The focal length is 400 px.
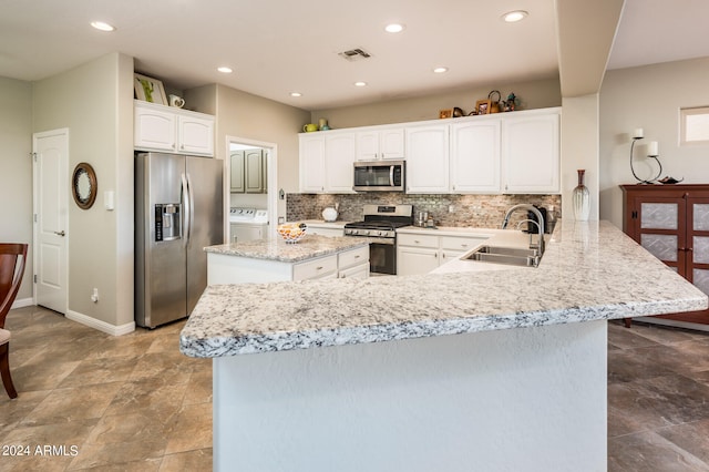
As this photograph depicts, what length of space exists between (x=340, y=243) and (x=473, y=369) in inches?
104

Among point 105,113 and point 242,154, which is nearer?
point 105,113

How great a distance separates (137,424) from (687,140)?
5.29 metres

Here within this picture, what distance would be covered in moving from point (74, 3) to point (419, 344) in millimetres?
3293

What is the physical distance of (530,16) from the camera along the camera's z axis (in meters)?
2.88

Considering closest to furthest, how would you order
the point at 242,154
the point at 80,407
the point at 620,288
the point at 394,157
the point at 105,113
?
the point at 620,288
the point at 80,407
the point at 105,113
the point at 394,157
the point at 242,154

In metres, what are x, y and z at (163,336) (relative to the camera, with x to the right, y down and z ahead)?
(-1.78, 0.94, 3.71)

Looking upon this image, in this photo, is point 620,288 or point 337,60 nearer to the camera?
point 620,288

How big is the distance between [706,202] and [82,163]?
5.93 meters

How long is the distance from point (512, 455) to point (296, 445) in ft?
1.75

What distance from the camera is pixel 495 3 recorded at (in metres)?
2.70

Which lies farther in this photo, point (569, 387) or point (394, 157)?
point (394, 157)

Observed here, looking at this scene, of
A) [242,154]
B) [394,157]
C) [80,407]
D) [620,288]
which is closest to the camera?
[620,288]

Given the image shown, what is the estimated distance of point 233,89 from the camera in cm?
472

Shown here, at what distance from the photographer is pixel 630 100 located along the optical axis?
415 cm

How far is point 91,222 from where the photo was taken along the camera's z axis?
396 centimetres

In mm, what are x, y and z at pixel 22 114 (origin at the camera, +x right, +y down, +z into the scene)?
(-3766, -1377, 4516)

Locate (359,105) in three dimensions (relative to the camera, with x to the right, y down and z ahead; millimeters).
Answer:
(72, -1867, 5707)

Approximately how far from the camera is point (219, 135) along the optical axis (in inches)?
179

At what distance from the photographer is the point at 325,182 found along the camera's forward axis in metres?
5.74

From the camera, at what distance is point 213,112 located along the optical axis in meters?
4.55

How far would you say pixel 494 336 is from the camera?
0.96 meters

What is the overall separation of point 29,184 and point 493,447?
18.4 feet
